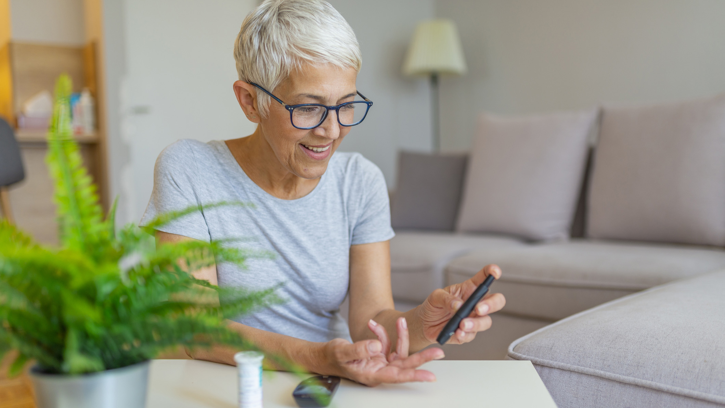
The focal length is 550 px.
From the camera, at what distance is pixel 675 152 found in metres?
1.95

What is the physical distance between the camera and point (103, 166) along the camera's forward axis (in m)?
3.47

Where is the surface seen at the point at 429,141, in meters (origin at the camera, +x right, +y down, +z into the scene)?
(0.51, -0.47, 4.16)

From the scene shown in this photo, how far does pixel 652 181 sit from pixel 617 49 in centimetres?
127

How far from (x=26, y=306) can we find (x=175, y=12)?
10.7 feet

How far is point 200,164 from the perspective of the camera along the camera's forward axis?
3.33 ft

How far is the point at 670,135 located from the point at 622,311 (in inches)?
50.0

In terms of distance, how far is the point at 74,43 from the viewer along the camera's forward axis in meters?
3.72

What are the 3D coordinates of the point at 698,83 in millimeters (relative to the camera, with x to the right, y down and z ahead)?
(1644, -590, 2684)

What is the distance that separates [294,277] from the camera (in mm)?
1045

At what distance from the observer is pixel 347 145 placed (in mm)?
3732

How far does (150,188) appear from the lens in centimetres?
335

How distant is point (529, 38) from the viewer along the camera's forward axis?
336 cm

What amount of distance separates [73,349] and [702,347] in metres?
0.82

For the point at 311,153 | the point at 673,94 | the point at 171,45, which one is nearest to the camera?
the point at 311,153

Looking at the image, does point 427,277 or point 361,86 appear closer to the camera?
point 427,277

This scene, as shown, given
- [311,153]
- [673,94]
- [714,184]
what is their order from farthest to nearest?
1. [673,94]
2. [714,184]
3. [311,153]

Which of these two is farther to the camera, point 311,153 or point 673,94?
point 673,94

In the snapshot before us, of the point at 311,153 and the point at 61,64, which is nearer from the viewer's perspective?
the point at 311,153

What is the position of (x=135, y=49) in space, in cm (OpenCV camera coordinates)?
(-133, -90, 322)

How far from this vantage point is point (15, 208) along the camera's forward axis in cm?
346

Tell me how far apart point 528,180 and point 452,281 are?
655mm

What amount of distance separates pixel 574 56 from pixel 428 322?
9.05 feet
